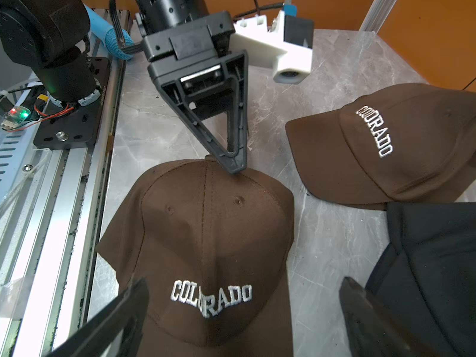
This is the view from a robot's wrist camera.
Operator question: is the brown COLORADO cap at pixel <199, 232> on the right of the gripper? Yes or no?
No.
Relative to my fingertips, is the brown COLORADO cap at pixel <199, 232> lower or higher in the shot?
Higher.
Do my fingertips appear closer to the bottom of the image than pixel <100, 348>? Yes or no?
No.
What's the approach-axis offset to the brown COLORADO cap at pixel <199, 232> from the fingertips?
5.6 centimetres.
